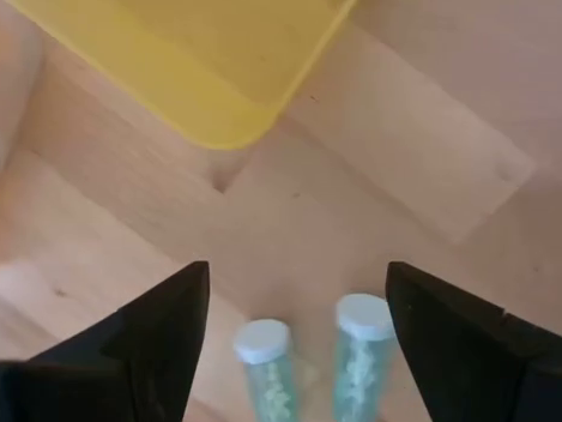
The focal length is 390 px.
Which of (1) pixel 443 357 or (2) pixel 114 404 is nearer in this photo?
(2) pixel 114 404

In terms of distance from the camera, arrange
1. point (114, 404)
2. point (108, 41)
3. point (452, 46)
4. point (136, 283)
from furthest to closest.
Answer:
point (136, 283), point (108, 41), point (452, 46), point (114, 404)

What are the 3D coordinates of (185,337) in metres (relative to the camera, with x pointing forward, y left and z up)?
(0.082, 0.021, -0.027)

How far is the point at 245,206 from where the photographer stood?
19.1 centimetres

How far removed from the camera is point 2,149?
0.610ft

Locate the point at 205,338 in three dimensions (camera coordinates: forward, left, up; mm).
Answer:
(218, 43, -73)

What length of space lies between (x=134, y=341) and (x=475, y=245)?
159 millimetres

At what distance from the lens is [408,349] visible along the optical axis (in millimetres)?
96

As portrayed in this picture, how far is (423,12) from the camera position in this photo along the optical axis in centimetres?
15.3

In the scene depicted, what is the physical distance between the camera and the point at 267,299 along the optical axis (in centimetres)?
20.3

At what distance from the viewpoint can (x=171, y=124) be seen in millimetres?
185

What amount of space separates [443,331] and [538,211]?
0.396ft

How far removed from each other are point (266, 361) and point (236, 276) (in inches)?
1.78

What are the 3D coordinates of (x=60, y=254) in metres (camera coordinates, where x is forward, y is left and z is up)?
(0.222, 0.131, -0.026)

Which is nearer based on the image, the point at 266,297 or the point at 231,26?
the point at 231,26

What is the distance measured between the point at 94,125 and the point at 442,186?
0.172 meters

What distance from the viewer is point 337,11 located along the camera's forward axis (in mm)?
159

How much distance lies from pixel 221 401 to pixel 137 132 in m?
0.162

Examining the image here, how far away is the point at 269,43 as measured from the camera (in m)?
0.167

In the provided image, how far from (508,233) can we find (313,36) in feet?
0.396

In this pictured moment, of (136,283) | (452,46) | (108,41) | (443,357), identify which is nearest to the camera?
(443,357)

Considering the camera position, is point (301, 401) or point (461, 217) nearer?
point (461, 217)

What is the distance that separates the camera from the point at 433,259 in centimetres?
18.1
